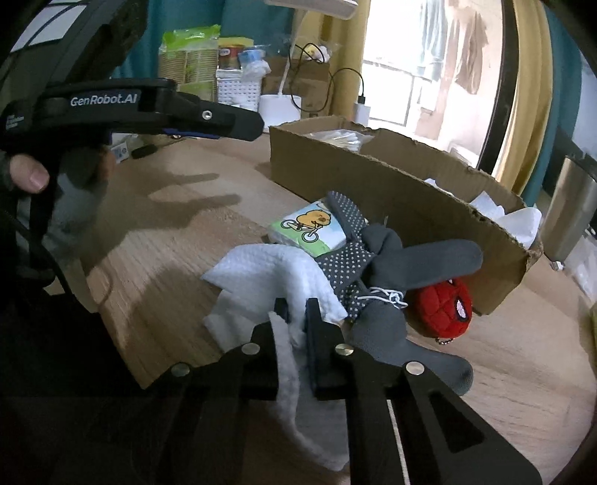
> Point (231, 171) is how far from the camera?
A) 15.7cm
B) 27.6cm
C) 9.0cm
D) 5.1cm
B)
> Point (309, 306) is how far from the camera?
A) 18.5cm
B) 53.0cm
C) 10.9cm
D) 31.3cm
C)
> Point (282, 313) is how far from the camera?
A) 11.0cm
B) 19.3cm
A)
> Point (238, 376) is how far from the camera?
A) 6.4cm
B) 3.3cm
A)
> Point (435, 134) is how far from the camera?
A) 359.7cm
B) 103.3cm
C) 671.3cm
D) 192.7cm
D)
